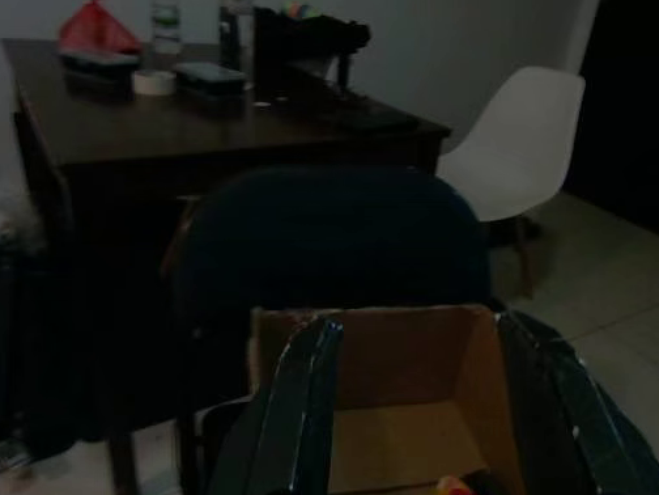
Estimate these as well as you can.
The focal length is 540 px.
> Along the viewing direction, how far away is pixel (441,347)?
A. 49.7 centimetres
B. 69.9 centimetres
B. 69.9 centimetres
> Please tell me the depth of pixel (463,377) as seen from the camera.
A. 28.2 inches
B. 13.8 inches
A. 28.2 inches
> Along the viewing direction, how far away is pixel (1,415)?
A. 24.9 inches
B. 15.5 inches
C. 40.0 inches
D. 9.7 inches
C. 40.0 inches
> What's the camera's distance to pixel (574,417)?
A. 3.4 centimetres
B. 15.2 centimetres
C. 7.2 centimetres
C. 7.2 centimetres
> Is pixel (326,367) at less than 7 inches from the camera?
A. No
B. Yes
B. Yes
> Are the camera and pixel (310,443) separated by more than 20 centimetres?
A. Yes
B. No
B. No
